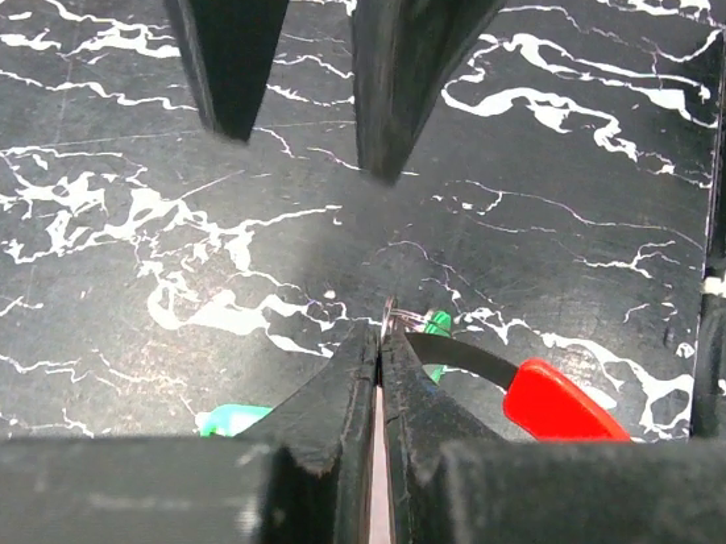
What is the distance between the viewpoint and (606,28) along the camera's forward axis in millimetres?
303

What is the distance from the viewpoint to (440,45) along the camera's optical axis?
118mm

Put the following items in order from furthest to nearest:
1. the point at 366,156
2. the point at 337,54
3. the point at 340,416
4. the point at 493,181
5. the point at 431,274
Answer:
the point at 337,54 > the point at 493,181 > the point at 431,274 > the point at 366,156 > the point at 340,416

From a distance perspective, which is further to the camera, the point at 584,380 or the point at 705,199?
the point at 705,199

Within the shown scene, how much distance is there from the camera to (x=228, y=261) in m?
0.245

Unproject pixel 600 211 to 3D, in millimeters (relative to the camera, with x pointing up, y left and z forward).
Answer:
(27, -106, 248)

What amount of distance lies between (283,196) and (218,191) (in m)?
0.031

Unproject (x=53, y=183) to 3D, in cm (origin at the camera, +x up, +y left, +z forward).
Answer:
(4.1, 14.3, 26.9)

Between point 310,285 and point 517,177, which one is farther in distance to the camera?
point 517,177

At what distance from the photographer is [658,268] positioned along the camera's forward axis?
0.234 m

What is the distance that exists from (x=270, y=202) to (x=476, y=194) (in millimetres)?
93

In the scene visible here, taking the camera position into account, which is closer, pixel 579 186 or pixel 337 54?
pixel 579 186

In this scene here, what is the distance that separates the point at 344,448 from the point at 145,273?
19.6 centimetres

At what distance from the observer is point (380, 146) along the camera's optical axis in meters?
0.118

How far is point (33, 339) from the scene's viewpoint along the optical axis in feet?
0.762

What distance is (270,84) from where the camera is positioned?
0.960ft

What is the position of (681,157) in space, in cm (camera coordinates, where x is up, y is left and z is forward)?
(5.4, -15.1, 26.1)

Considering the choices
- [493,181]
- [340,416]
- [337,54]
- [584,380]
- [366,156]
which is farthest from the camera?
[337,54]

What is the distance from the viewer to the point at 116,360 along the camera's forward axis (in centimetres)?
22.6

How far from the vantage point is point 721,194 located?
252 mm

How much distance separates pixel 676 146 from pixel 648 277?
76 mm

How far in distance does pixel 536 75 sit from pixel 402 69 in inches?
8.13

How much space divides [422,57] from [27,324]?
0.664ft
